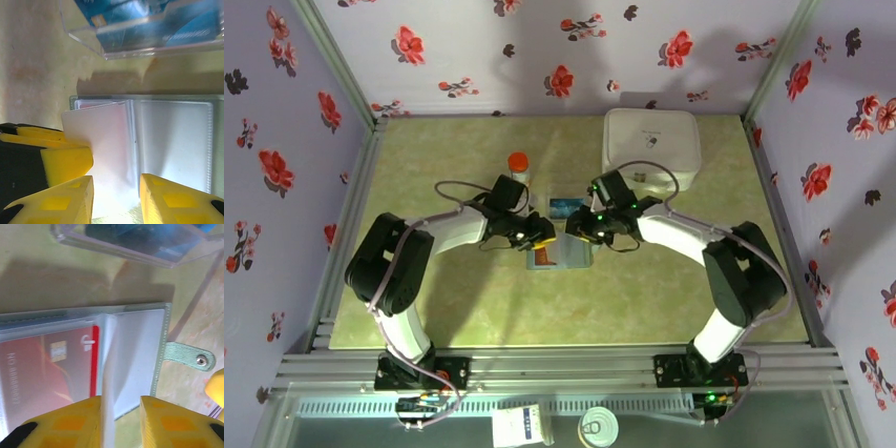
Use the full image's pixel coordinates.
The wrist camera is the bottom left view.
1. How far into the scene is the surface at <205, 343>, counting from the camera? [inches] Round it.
Depth: 11 in.
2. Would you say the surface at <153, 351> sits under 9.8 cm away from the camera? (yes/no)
No.
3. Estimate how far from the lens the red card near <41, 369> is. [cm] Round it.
I'd say 9 cm.
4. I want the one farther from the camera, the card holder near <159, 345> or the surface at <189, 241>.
The card holder near <159, 345> is farther.
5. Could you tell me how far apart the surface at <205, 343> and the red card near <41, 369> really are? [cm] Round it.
I'd say 25 cm.
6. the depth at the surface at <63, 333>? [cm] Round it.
Roughly 10 cm from the viewpoint.
